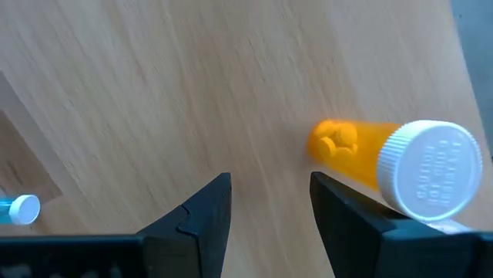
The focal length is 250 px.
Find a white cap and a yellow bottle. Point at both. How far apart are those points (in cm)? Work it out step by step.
White cap: pixel (430, 163), depth: about 6.0 cm
Yellow bottle: pixel (413, 159), depth: about 5.9 cm
Offset in the image plane: about 0.5 cm
Depth offset = 6.0 - 5.9 = 0.1 cm
Straight-line distance = sqrt(offset in the image plane^2 + depth offset^2) = sqrt(0.5^2 + 0.1^2) = 0.5 cm
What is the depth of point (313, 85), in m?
0.118
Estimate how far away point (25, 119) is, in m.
0.232
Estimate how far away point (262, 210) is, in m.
0.124
